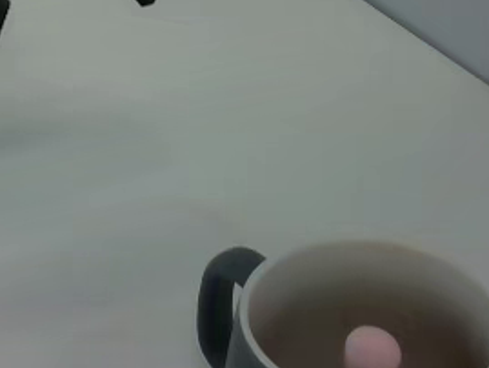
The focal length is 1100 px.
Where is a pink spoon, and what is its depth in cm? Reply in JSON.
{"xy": [373, 354], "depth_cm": 34.8}
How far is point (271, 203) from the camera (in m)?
0.530
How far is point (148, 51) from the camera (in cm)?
67.4
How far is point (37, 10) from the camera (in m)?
0.733
